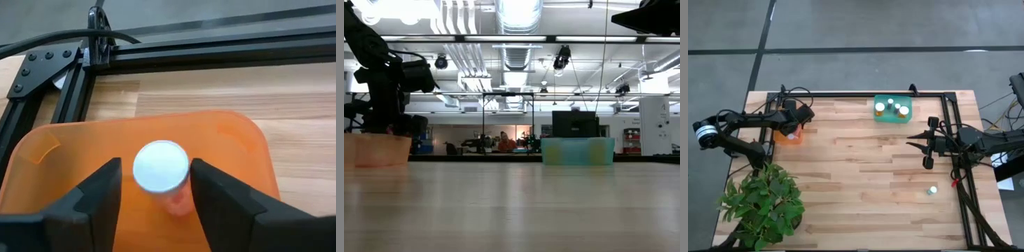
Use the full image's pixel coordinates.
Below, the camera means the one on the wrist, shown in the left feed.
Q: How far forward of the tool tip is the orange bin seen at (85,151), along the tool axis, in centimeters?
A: 3.4
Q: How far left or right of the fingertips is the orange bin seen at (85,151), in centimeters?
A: left by 4.3
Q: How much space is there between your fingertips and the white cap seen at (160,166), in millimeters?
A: 8
